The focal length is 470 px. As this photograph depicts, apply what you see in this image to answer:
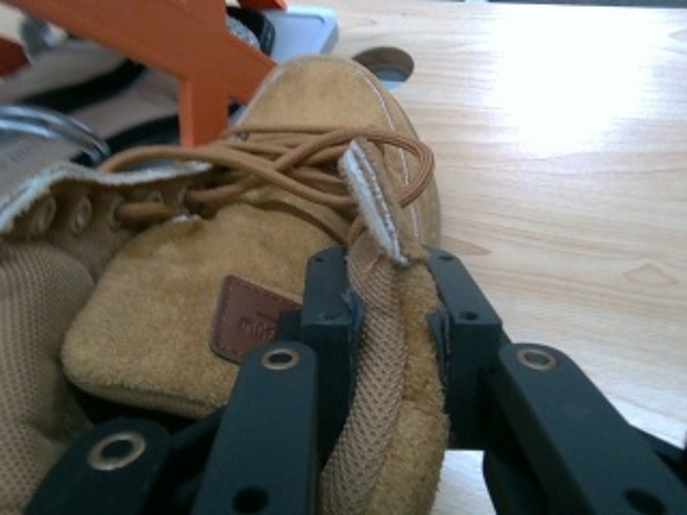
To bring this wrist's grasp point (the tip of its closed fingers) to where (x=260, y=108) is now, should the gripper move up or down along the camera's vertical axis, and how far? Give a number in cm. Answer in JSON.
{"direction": "up", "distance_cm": 7.5}

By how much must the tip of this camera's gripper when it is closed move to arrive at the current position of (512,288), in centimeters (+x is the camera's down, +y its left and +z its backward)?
(0.9, -7.4, -11.6)

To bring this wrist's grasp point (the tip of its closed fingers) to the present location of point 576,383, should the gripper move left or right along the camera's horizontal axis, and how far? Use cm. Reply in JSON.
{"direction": "right", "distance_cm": 2.6}

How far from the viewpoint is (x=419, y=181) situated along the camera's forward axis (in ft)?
0.512

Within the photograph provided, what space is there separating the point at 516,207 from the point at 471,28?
0.528ft

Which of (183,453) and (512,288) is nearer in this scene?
(183,453)

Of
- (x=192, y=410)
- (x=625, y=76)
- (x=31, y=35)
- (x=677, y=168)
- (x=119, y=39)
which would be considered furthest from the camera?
(x=31, y=35)

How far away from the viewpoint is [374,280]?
0.293ft

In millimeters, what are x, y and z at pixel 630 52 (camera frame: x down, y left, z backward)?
(-131, -184, -298)

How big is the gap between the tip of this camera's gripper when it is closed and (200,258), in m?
0.045

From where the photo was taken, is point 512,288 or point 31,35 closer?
point 512,288

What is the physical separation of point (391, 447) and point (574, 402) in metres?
0.027

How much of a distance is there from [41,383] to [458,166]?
24.2 centimetres

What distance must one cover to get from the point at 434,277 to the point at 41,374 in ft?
0.228

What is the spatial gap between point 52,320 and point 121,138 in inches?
8.54

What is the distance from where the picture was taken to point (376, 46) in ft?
1.122

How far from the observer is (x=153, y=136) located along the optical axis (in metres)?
0.276

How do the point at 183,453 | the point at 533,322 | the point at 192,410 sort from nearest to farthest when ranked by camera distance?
the point at 183,453, the point at 192,410, the point at 533,322

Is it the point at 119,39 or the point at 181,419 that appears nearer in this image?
the point at 181,419

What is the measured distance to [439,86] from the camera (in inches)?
12.17

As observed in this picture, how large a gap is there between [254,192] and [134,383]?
0.098 m

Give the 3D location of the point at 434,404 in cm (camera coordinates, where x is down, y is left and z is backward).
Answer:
(2.4, -1.5, -7.7)

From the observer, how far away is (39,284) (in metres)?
0.076

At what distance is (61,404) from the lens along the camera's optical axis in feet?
0.240

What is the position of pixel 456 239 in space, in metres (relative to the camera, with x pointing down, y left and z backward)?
(-0.010, -0.059, -0.247)

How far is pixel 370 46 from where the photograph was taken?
0.343m

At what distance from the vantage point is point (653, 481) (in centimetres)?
4.9
